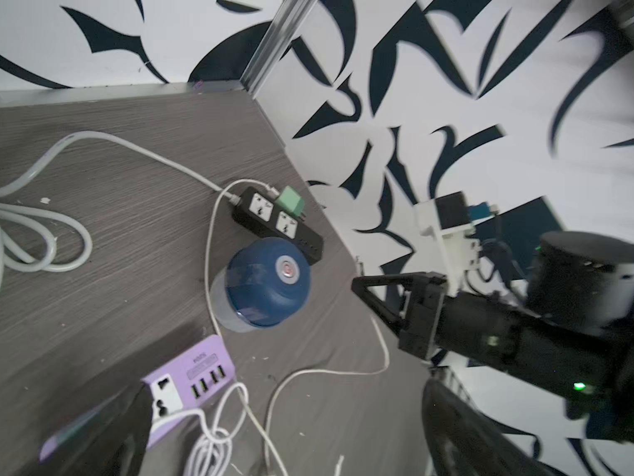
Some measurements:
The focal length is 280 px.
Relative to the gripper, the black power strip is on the left.
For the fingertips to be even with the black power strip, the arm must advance 33.1 cm.
